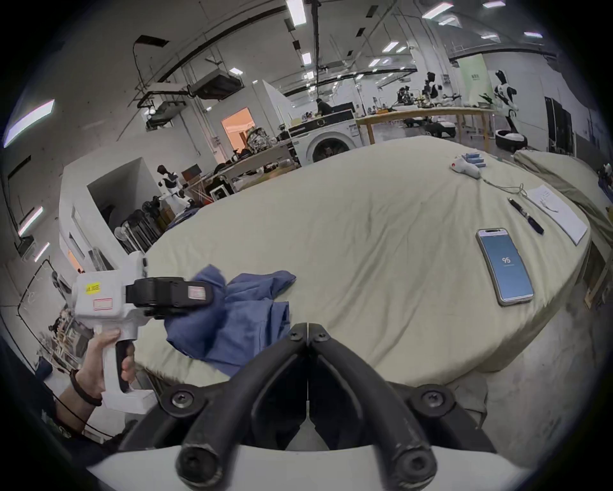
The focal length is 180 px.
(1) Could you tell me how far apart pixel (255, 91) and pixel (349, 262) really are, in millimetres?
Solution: about 6927 mm
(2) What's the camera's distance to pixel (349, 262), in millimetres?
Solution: about 316 mm
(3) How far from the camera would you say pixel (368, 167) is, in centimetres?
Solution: about 66.8 cm
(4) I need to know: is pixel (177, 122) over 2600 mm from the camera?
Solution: yes
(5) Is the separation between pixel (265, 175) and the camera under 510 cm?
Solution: yes
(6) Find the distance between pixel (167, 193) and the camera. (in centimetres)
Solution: about 309.3 cm
